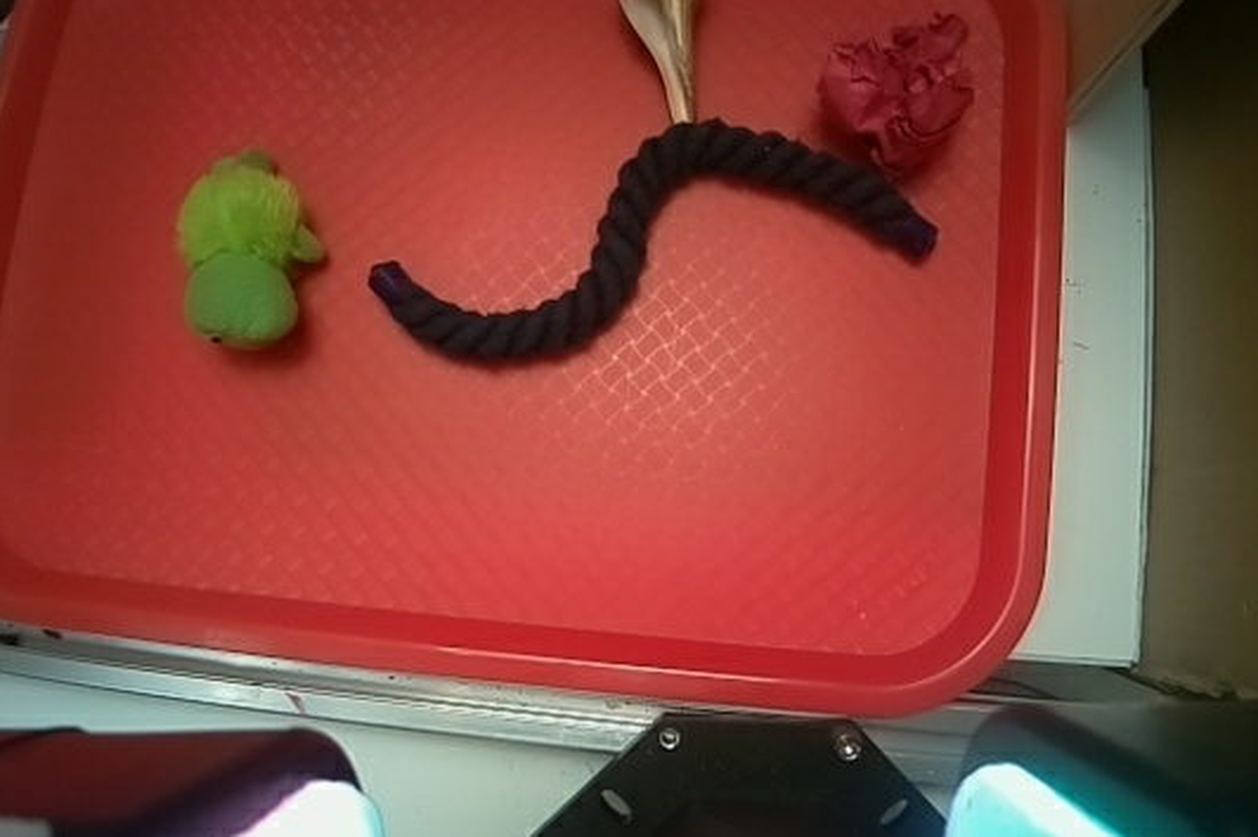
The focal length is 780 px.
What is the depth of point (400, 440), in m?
0.282
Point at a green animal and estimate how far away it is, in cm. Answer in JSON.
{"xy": [242, 237], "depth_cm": 25.8}
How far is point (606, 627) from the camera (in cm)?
27.6
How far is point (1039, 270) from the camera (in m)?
0.268
